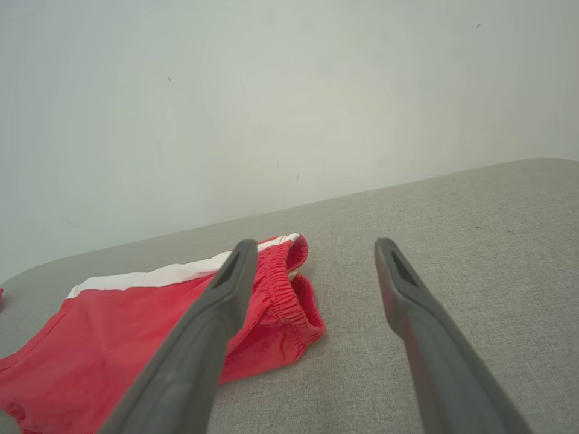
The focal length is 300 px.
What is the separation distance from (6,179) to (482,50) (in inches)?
40.73

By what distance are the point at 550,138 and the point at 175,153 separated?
0.76 meters

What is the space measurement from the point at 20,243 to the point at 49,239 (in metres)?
0.09

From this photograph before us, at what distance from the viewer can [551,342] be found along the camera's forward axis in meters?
0.17

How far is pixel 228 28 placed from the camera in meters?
0.52

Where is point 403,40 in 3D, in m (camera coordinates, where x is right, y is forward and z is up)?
(0.197, 0.485, 0.307)

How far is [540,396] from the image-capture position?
0.481ft

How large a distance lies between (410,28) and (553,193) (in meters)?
0.36

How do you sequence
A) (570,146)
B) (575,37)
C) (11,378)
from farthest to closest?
(570,146) → (575,37) → (11,378)

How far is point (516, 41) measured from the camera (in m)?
0.46

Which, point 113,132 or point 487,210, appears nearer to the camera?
point 487,210

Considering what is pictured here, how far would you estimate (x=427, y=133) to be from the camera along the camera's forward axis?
1.797 feet

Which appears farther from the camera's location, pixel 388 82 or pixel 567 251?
pixel 388 82

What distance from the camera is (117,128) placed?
0.63 m

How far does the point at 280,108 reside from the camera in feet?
1.86

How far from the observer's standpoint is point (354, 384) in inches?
7.40

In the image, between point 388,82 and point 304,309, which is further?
point 388,82

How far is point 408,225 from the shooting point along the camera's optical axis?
0.32 meters

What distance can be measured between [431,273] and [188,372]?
9.13 inches

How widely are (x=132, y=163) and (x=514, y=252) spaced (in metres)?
0.69

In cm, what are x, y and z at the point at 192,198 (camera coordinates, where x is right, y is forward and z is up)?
(-21.4, 68.0, 4.0)

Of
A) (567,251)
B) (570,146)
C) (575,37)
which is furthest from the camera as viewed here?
(570,146)

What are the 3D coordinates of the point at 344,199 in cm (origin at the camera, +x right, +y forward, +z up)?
(8.3, 44.0, 2.7)
